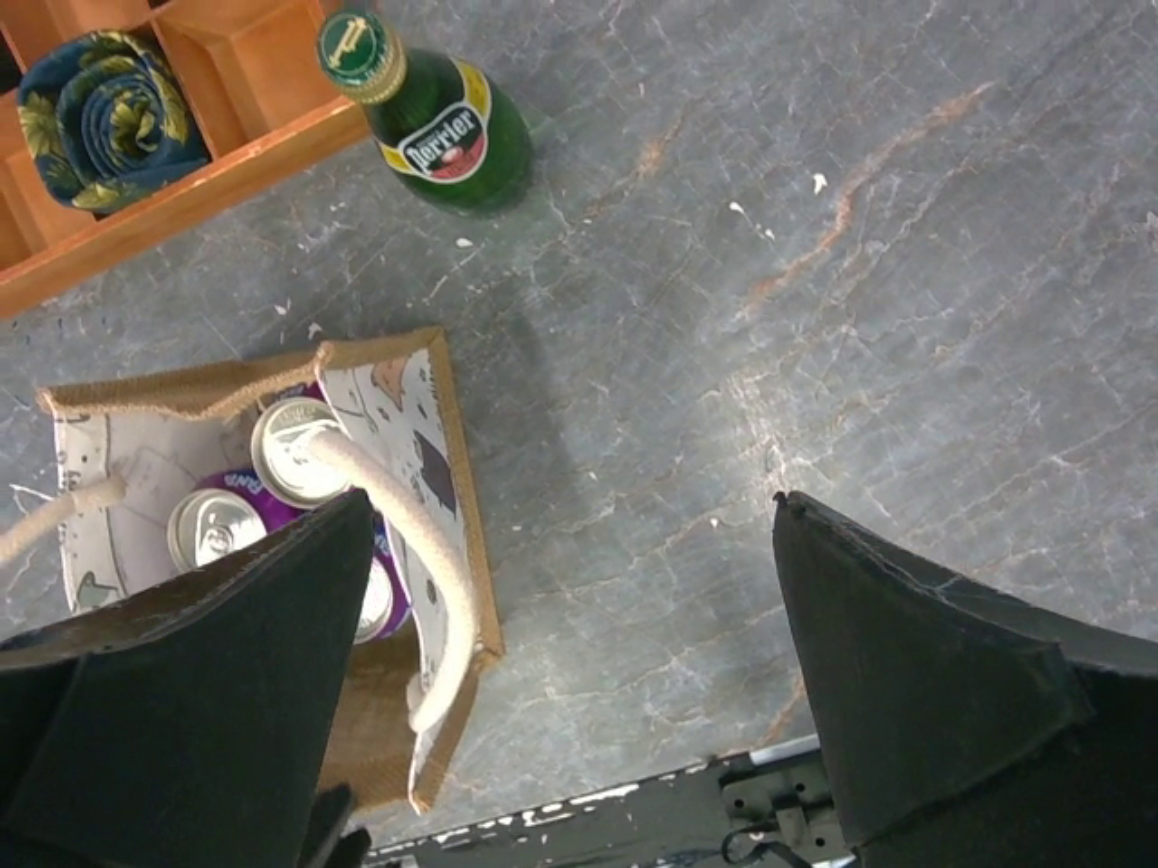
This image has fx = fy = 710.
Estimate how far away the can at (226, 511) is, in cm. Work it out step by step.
Real size: about 5.6 cm
Opposite edges: (168, 541), (268, 491)
Size in the image = sqrt((268 - 168)^2 + (541 - 491)^2) = 112 px
Distance from the camera = focal length * real size / size in the image = 710 * 5.6 / 112 = 35.5 cm
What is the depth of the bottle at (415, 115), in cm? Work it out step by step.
Real size: about 5.2 cm
Opposite edges: (382, 149), (468, 63)
Size in the image = sqrt((468 - 382)^2 + (149 - 63)^2) = 122 px
Distance from the camera = focal length * real size / size in the image = 710 * 5.2 / 122 = 30.3 cm
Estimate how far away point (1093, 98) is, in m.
0.373
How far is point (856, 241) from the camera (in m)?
0.398
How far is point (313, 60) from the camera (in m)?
0.415
